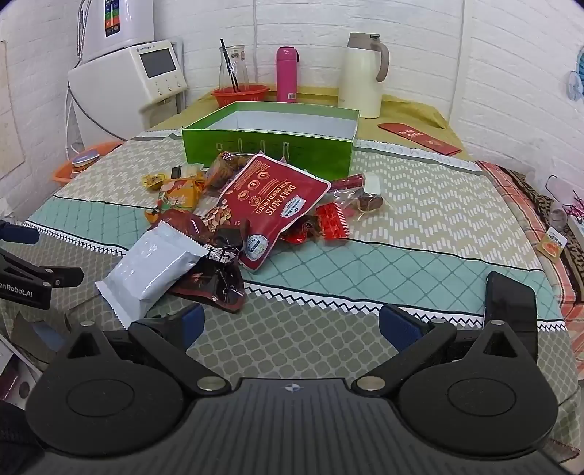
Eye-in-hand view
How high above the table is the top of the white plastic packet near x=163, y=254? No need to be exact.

33 mm

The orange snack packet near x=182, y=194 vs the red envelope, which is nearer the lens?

the orange snack packet

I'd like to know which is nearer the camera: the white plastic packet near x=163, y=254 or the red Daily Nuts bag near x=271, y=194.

the white plastic packet

